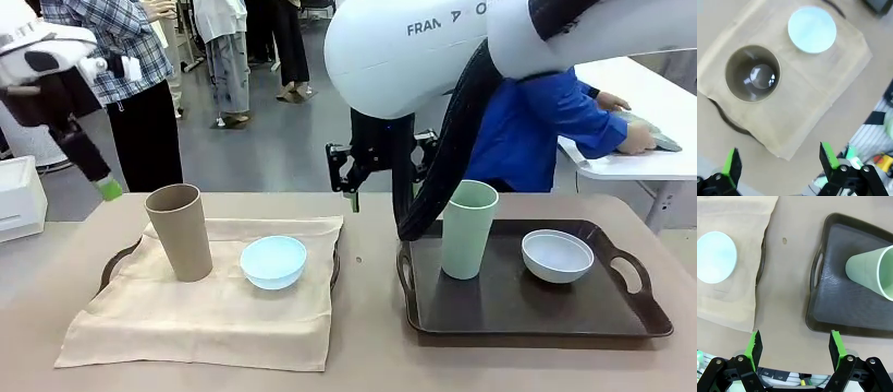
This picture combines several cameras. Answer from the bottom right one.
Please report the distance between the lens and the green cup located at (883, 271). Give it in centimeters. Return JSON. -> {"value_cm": 27.3}
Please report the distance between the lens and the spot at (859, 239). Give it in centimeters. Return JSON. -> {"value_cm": 33.3}
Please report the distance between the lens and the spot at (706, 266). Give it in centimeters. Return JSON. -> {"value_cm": 28.2}
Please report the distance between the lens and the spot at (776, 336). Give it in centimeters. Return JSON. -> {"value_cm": 38.0}
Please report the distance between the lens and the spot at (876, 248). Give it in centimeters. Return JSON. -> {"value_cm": 33.8}
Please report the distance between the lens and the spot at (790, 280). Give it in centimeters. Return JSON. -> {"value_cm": 35.2}
